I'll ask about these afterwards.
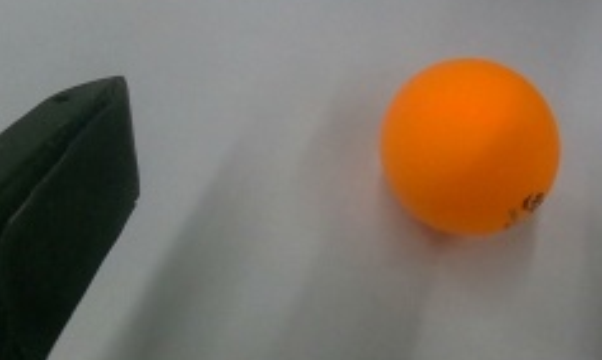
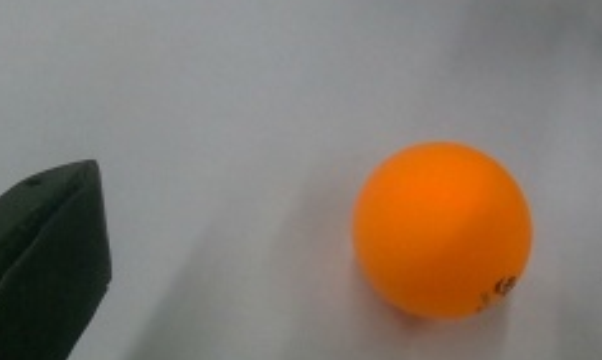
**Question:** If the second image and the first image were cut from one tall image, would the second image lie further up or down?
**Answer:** up

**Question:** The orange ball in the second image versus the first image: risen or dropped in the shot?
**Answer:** dropped

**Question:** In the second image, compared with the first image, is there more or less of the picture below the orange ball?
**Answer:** less

